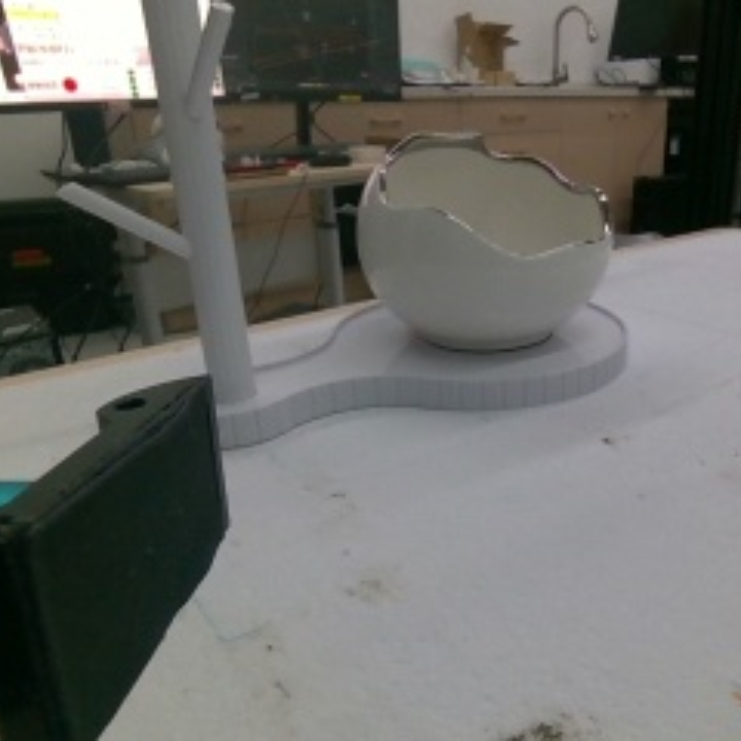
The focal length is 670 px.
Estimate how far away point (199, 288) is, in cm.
28.5
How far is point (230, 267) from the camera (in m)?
0.288
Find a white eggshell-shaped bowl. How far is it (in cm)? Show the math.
Pixel: (480, 279)
Endpoints: (366, 191), (584, 300)
Size in pixels = √((584 − 366)² + (300 − 191)²) = 244 px
Physical size ≈ 12.1 cm
Distance = focal length × physical size ÷ size in pixels = 670 × 12.1 ÷ 244 = 33.2 cm
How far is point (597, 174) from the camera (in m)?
3.317
